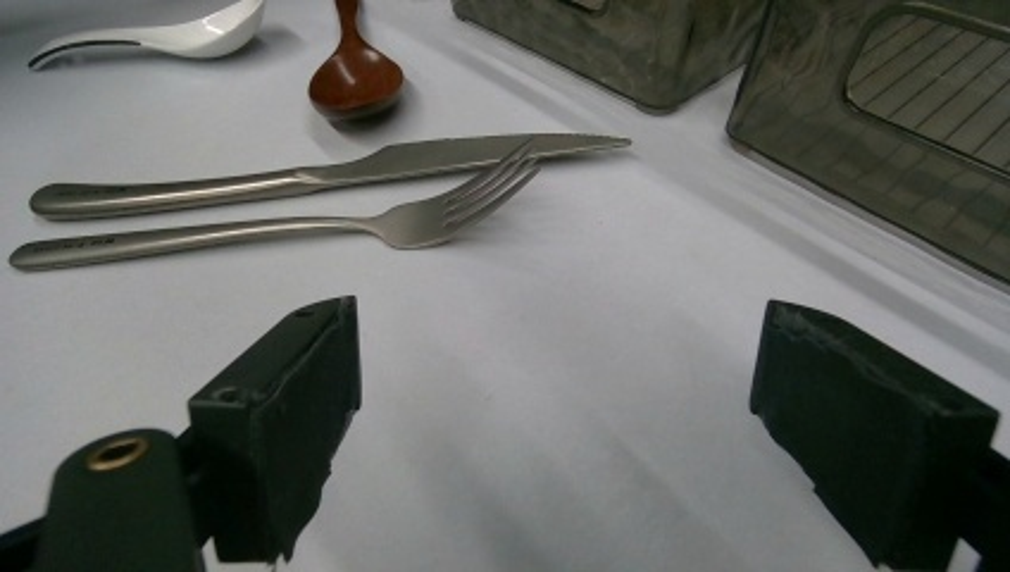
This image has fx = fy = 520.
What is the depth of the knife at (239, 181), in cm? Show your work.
Actual size ≈ 22.3 cm
Edge pixels: (31, 206), (613, 138)
Size in pixels = √((613 - 31)² + (206 - 138)²) = 586 px
Distance from the camera = focal length · actual size / size in pixels = 520 · 22.3 / 586 = 19.8 cm
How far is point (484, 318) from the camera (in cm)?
15.8
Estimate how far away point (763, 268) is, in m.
0.16
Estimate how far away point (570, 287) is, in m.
0.16
